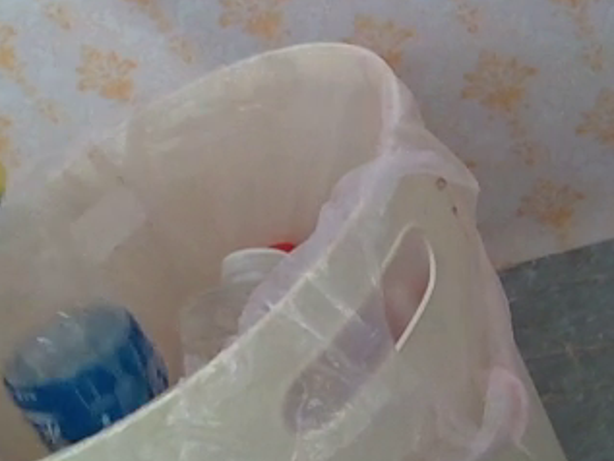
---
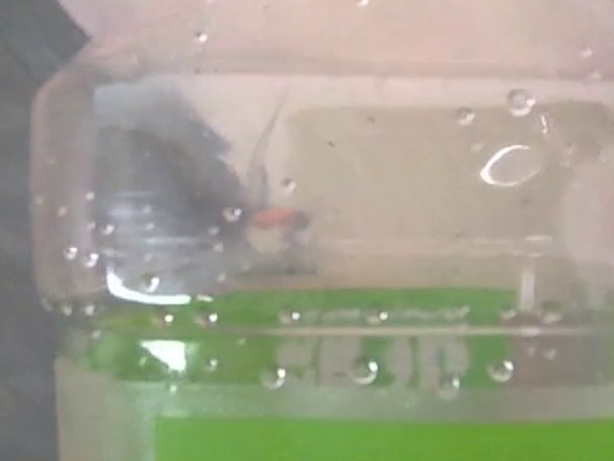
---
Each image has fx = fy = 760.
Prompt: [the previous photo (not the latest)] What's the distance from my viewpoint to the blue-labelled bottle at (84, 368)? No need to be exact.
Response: 0.34 metres

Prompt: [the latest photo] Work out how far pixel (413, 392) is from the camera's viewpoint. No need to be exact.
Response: 0.05 metres

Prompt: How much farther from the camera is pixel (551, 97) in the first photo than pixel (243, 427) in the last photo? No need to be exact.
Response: 0.51 metres

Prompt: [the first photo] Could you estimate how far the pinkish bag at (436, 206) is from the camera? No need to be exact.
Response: 0.28 metres

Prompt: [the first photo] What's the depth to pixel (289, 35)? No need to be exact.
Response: 0.57 metres

